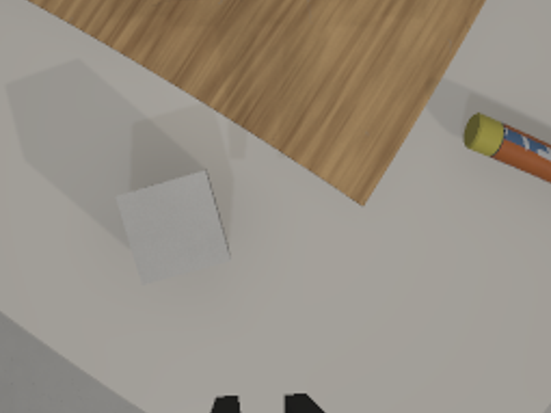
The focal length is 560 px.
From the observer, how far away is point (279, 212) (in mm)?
224

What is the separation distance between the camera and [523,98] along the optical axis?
9.15 inches

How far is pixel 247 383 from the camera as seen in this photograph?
0.228 metres

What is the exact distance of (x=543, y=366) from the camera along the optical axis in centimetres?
24.4

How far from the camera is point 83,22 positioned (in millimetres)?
207

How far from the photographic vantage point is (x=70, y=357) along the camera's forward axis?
0.718ft

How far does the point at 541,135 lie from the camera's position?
23.4cm
